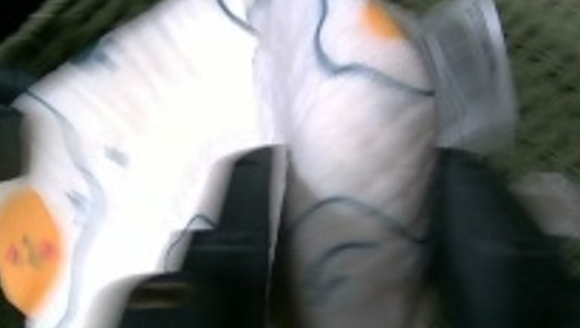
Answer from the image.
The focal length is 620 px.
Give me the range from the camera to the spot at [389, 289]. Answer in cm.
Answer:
The depth is 9.0 centimetres.
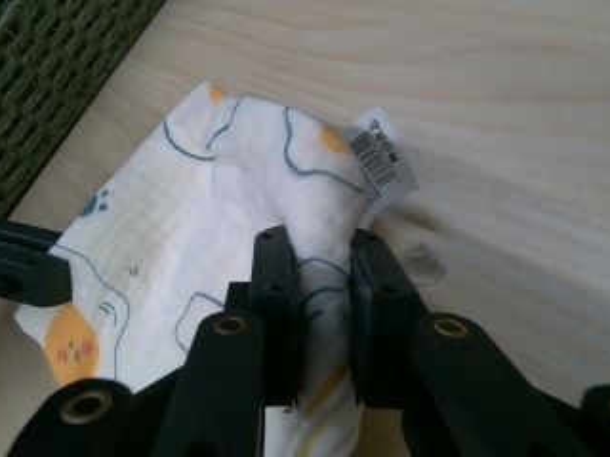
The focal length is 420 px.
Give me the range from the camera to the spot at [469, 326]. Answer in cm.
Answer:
The depth is 7.1 centimetres.
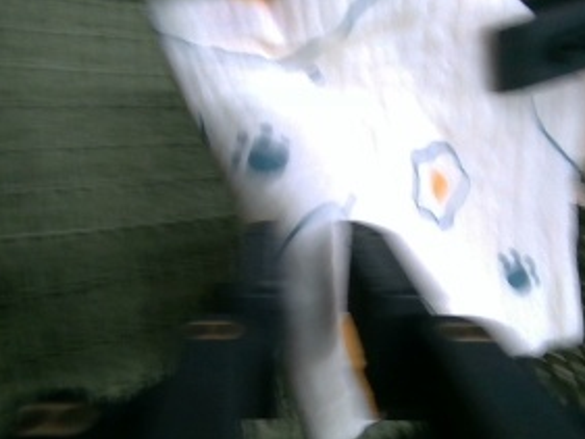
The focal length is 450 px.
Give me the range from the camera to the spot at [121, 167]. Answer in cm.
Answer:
The depth is 24.1 centimetres.
